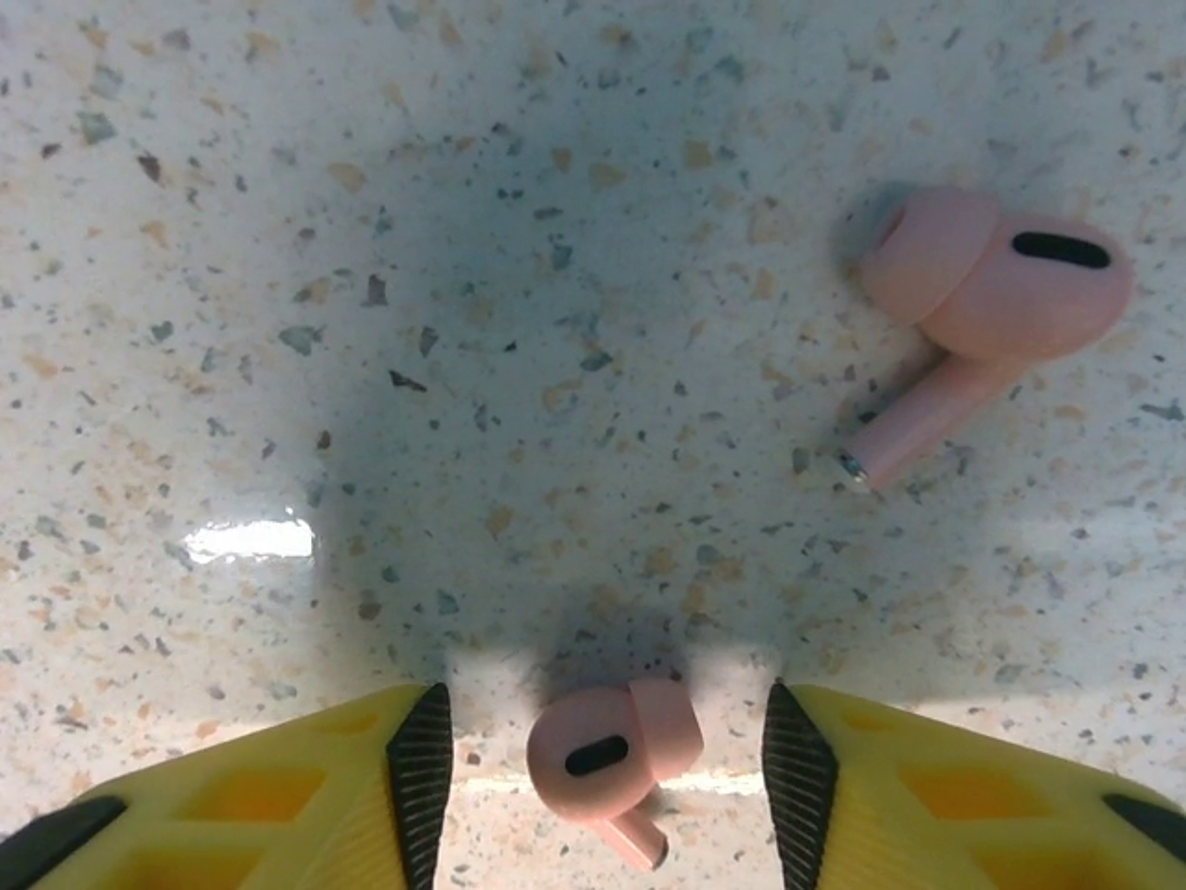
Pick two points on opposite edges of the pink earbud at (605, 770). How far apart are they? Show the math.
Physical span ~ 1.8 cm
Edges: (587, 824), (637, 678)
Span in the image = sqrt((637 - 587)**2 + (824 - 678)**2) = 154 px
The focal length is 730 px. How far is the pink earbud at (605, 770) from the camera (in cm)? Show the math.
Depth = focal length * physical span / span in the image = 730 * 1.8 / 154 = 8.5 cm
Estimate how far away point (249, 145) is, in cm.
7.0
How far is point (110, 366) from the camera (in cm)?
7.8
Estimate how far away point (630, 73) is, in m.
0.068
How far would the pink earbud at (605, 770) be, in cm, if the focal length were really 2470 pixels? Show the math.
Depth = focal length * physical span / span in the image = 2470 * 1.8 / 154 = 28.9 cm
